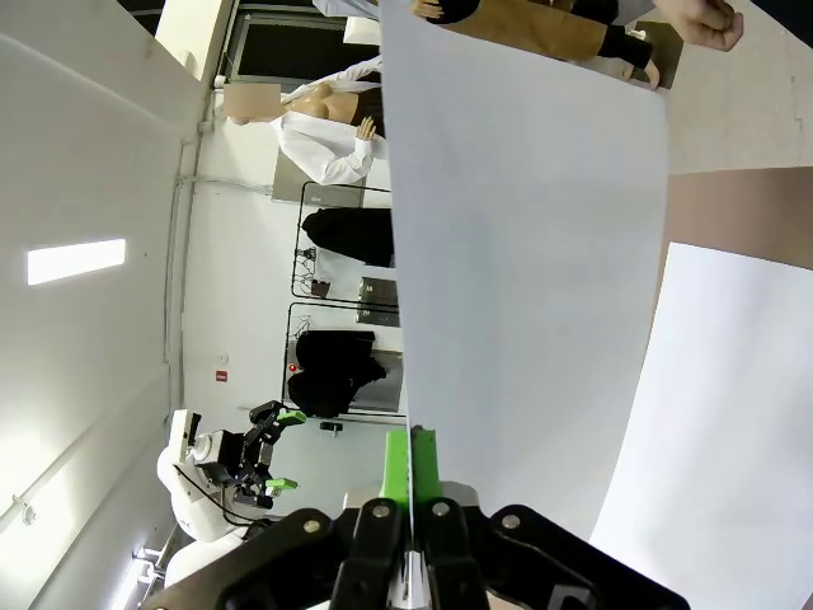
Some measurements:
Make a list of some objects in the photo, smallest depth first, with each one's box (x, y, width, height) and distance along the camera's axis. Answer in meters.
1. white sheet: [591, 244, 222, 366]; 0.235 m
2. mannequin: [413, 0, 248, 90]; 1.378 m
3. black garment: [598, 25, 55, 45]; 1.424 m
4. mannequin: [224, 57, 162, 127]; 1.871 m
5. black garment: [351, 88, 35, 49]; 1.892 m
6. white shirt: [271, 56, 115, 128]; 1.905 m
7. ceiling light: [27, 239, 99, 46]; 2.096 m
8. black garment: [302, 208, 92, 59]; 3.935 m
9. black metal clothing rack: [290, 180, 108, 131]; 4.277 m
10. black garment: [287, 330, 99, 88]; 4.402 m

